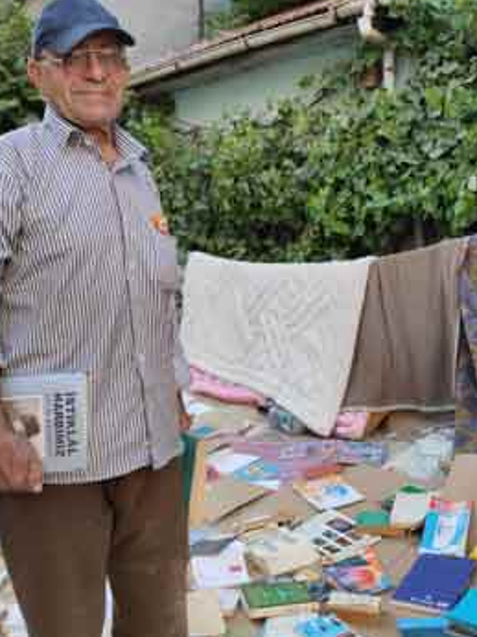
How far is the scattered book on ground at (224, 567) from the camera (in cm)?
287.1
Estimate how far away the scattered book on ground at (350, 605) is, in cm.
250.7
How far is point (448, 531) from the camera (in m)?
2.93
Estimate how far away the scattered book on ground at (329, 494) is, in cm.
354.7
